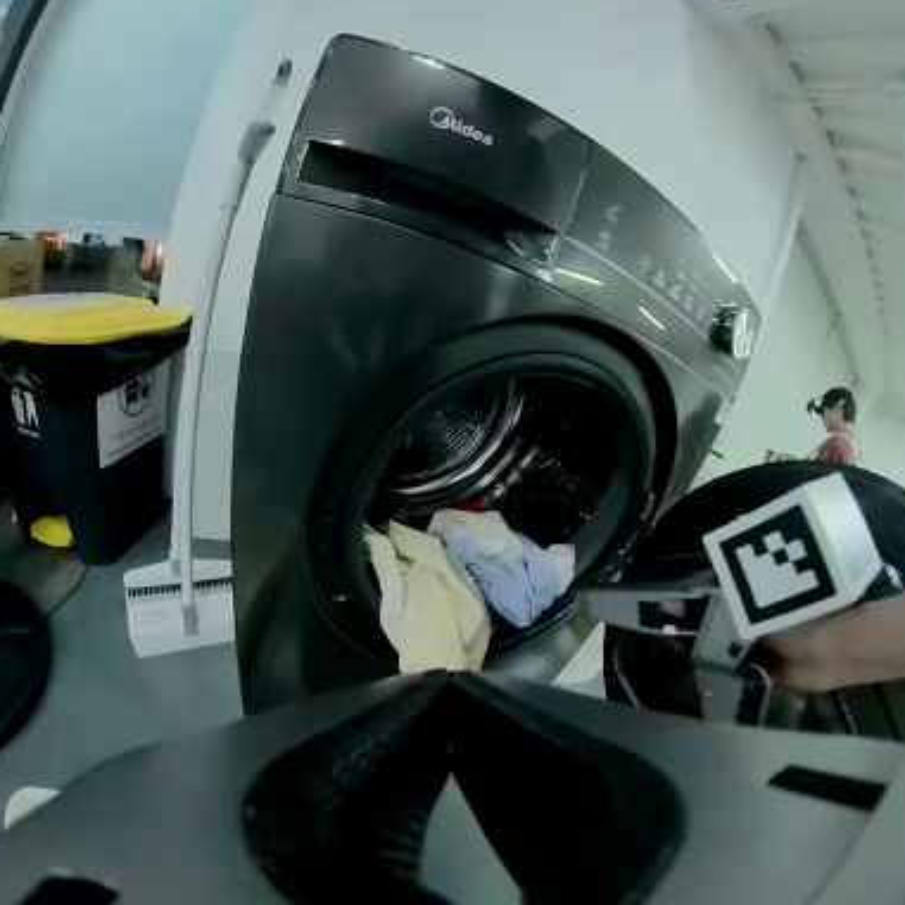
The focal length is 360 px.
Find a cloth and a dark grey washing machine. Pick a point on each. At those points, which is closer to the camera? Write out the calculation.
Cloth: pixel (519, 578), depth ≈ 47.3 cm
Dark grey washing machine: pixel (481, 317), depth ≈ 25.2 cm
Comparison: 25.2 < 47.3
Answer: dark grey washing machine
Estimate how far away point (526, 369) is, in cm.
30.3
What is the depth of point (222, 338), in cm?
69.9
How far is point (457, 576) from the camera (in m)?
0.427
